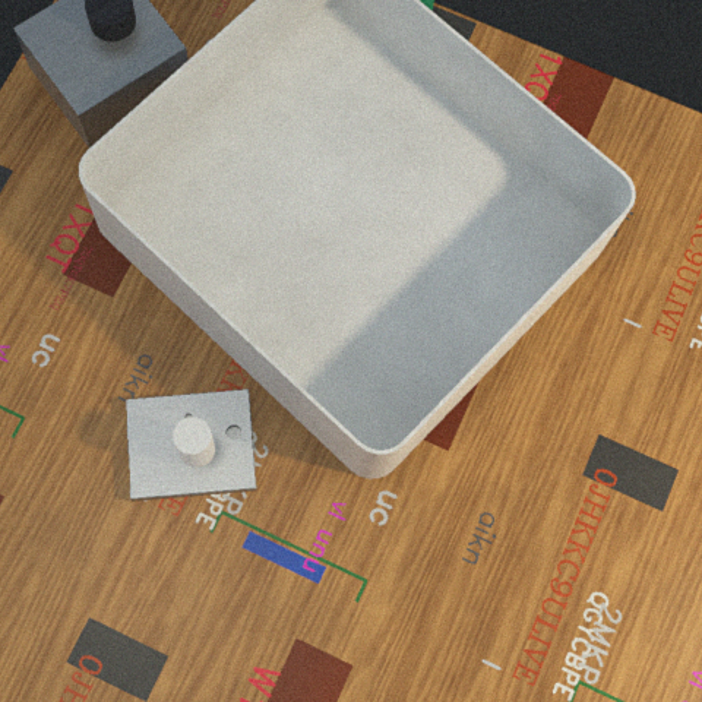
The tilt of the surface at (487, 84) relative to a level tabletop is 90 deg.
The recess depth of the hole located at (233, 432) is 0.6 cm.
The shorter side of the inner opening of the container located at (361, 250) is 24.0 cm.
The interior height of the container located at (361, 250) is 7.7 cm.
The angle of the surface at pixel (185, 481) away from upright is 90 deg.
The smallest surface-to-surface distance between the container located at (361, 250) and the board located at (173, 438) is 0.9 cm.
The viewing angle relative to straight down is 17 deg.
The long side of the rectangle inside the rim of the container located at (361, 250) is 26.7 cm.
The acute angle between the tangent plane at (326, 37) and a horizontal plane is 0 deg.
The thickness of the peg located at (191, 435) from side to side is 2.3 cm.
